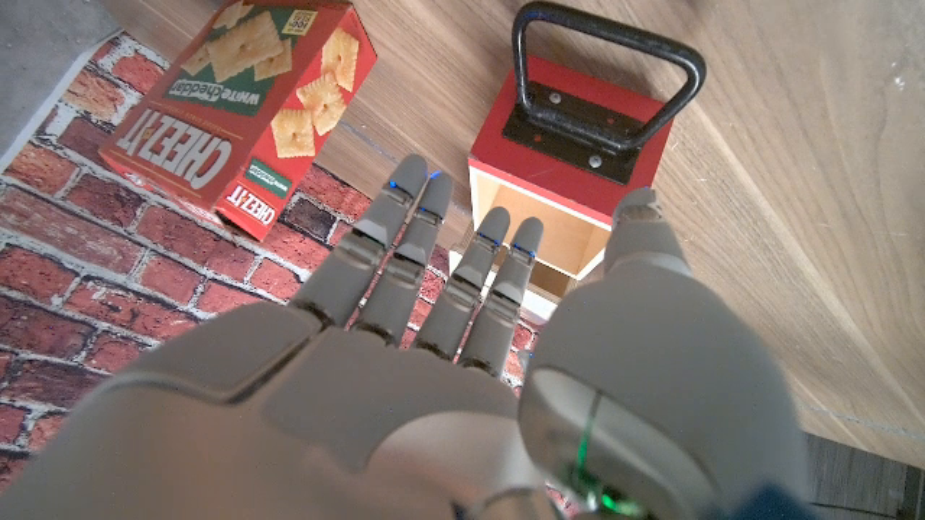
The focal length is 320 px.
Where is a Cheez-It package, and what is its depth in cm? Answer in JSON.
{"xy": [220, 137], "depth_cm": 24.1}
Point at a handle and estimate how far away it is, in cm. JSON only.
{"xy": [695, 67], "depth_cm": 14.5}
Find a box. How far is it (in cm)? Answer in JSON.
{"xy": [522, 179], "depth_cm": 20.4}
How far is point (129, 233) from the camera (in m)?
0.552
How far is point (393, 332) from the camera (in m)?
0.115
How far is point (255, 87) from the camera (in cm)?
25.0
